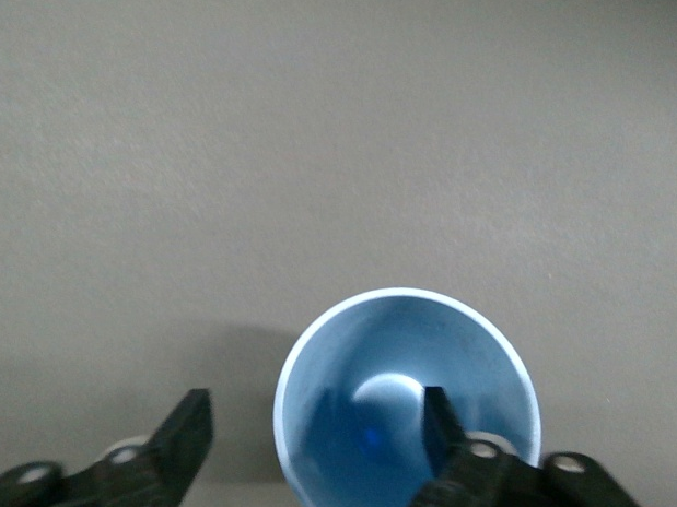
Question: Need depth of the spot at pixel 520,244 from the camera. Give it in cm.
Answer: 25.4 centimetres.

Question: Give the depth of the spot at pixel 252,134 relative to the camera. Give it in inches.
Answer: 9.1 inches.

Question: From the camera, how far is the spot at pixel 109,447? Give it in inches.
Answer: 8.2 inches.

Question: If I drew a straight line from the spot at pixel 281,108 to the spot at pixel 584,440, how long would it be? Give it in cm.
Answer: 26.5 centimetres.

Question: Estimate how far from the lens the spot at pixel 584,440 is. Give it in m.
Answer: 0.250 metres.

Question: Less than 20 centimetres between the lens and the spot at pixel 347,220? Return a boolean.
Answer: False

